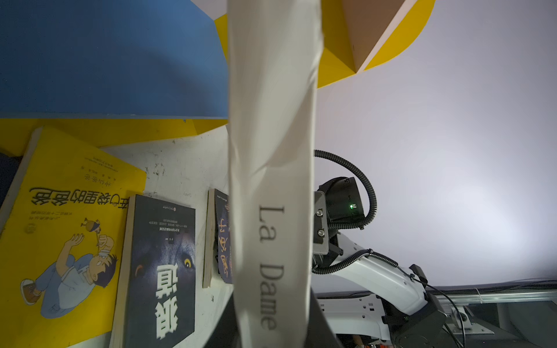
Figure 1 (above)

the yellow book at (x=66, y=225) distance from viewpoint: 22 centimeters
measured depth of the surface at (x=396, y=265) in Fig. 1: 37 centimeters
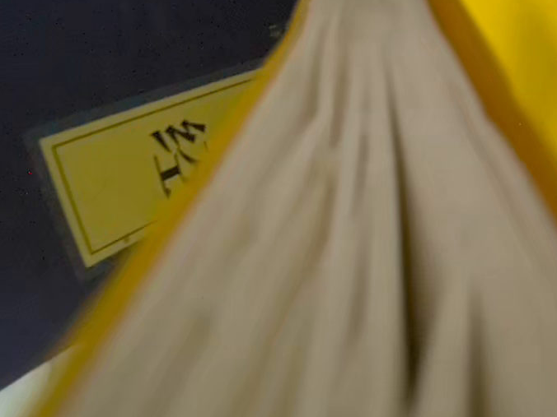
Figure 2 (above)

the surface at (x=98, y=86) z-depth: 14 centimeters
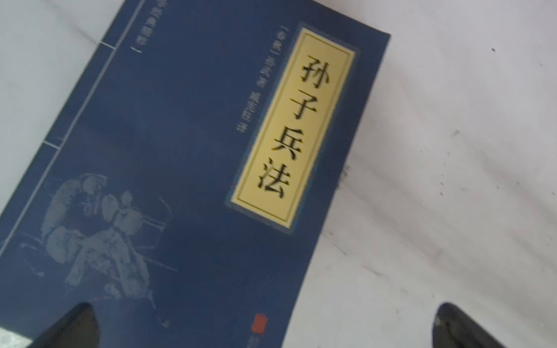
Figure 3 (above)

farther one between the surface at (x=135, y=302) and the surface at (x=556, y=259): the surface at (x=556, y=259)
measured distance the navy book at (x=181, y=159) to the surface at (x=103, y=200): 4 centimeters
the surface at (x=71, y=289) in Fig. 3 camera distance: 14 centimeters
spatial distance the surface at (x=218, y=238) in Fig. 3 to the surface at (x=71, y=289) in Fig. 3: 6 centimeters
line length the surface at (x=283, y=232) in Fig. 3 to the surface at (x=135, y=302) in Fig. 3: 7 centimeters
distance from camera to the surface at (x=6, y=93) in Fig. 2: 13 centimeters
